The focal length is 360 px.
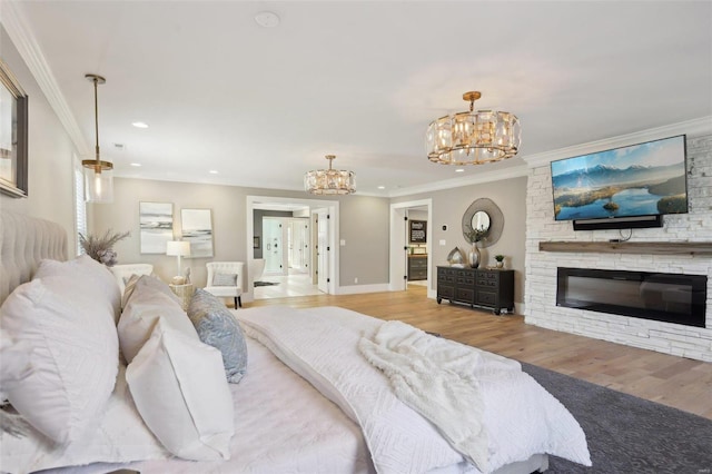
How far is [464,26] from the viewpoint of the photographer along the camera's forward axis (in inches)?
80.2

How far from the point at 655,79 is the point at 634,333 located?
9.80ft

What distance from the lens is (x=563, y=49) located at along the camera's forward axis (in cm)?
229

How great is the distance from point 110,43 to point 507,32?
2.42 metres

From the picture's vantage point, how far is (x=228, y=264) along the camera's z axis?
6648mm

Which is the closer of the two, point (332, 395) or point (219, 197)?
point (332, 395)

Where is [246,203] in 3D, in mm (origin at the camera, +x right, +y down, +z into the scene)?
(-2214, -686, 7199)

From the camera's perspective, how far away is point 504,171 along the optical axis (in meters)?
6.14

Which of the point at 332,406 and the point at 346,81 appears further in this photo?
the point at 346,81

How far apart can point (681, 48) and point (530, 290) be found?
369 cm

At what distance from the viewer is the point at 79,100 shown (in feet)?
10.1

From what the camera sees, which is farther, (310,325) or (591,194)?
(591,194)

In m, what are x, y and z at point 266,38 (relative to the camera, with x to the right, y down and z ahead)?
(-0.54, -1.21, 2.17)

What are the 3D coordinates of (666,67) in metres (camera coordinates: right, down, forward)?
(2.23, -1.22, 2.55)

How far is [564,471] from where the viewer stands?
1970mm

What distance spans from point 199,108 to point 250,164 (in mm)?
2324

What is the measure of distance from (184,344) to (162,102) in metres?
2.74

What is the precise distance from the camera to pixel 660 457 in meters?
2.09

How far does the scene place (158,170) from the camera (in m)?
6.08

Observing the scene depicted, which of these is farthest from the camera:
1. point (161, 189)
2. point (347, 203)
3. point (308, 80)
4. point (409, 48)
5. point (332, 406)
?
point (347, 203)

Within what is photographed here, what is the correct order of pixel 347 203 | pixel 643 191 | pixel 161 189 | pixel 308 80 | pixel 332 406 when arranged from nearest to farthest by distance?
pixel 332 406 → pixel 308 80 → pixel 643 191 → pixel 161 189 → pixel 347 203

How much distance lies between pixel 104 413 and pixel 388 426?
3.04 ft

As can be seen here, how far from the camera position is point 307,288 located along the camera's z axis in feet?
29.4
